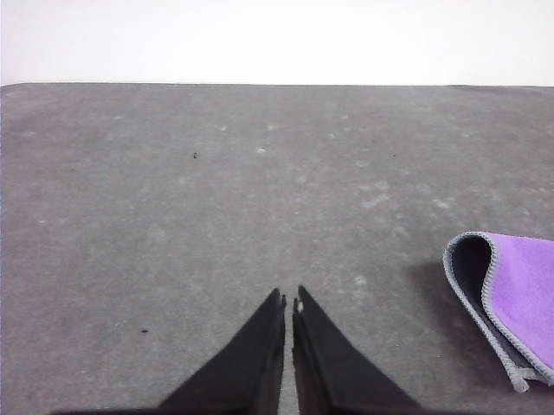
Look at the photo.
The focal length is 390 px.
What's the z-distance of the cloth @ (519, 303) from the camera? Measured from the camera, the cloth @ (519, 303) is 26.1 cm away.
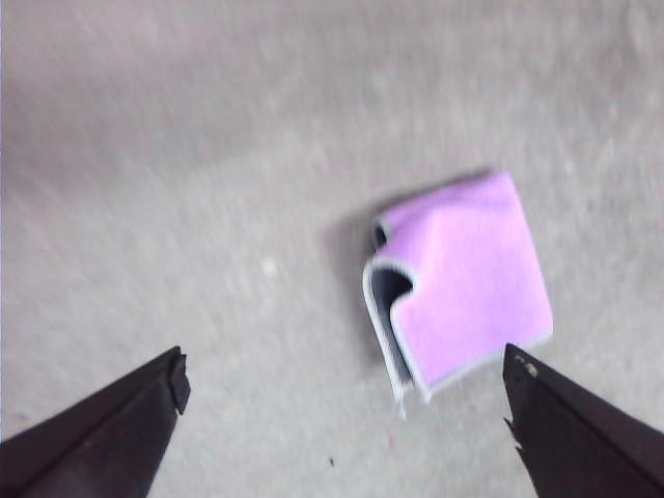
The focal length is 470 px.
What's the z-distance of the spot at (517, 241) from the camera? Measured from the camera, the spot at (517, 241) is 33.8 cm away.
